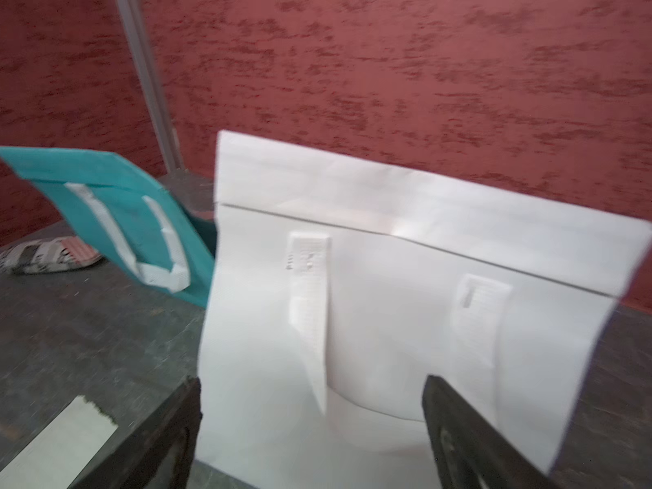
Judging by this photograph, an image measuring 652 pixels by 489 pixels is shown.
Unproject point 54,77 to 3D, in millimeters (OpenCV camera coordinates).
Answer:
(-557, -318, 519)

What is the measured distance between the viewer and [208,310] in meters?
0.189

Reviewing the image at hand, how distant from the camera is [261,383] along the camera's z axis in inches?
7.84

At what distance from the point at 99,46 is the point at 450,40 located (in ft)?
2.352

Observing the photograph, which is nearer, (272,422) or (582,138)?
(272,422)

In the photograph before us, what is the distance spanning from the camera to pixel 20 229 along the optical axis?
53.9 cm

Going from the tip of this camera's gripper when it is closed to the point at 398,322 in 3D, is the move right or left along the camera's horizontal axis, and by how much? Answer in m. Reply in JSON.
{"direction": "right", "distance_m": 0.053}

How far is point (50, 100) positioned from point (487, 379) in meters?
0.831

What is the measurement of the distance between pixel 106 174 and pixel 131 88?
58.5cm

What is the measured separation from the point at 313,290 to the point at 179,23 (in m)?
0.680

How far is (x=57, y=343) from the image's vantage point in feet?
1.128

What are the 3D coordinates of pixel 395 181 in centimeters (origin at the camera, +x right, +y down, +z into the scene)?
(4.1, -3.6, 16.8)

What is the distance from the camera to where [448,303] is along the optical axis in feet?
0.570

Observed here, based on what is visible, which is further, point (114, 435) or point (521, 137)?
point (521, 137)

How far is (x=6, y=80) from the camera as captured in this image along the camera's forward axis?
0.463m

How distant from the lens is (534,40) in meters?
0.345

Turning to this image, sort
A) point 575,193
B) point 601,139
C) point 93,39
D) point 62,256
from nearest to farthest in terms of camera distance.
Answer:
point 601,139 < point 575,193 < point 62,256 < point 93,39

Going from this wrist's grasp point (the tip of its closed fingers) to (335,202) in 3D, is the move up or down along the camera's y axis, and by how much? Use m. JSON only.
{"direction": "up", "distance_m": 0.073}

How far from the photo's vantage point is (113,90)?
617 mm

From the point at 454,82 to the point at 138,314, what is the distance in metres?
0.551

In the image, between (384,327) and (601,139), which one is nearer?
(384,327)

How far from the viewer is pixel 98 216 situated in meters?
0.295

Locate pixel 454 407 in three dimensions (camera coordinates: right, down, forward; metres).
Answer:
(0.037, 0.044, 0.082)

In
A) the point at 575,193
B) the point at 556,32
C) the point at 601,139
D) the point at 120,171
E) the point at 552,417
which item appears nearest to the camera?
the point at 552,417

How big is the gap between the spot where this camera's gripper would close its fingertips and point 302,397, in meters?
0.120

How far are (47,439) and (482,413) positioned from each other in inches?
15.72

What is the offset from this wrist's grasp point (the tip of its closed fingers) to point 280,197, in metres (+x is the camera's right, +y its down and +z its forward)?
(-0.023, -0.076, 0.071)
